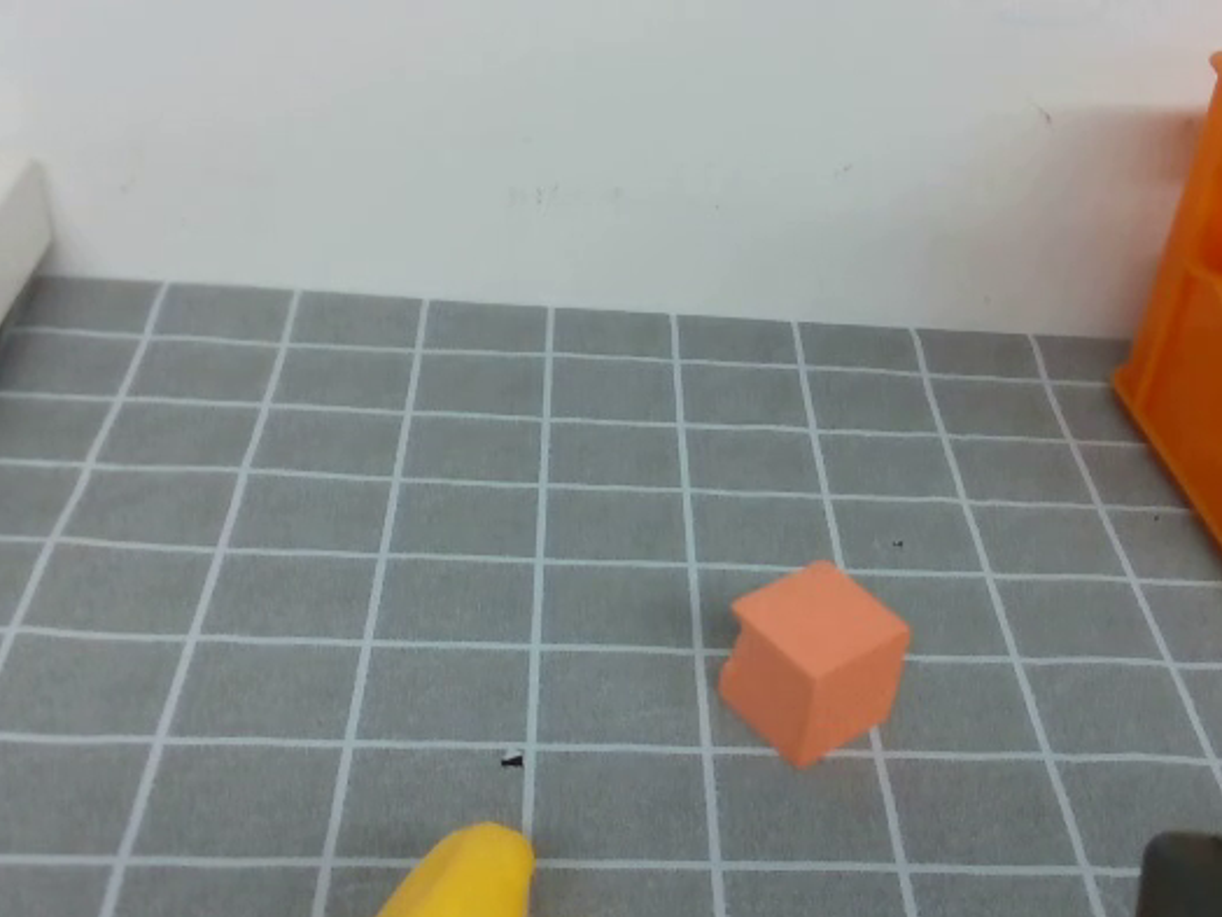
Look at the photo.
will need to grip the orange cube, how wide is it
54 millimeters.

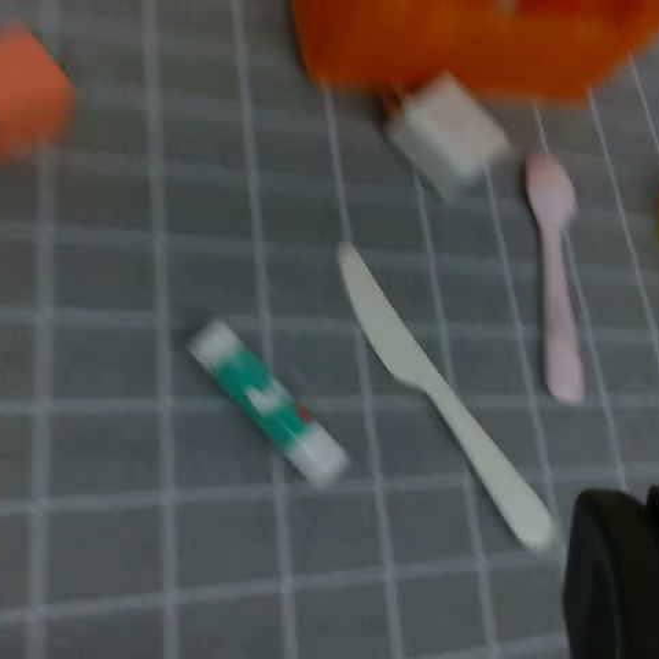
will need to grip the white cube at (441,126), how wide is it
56 millimeters.

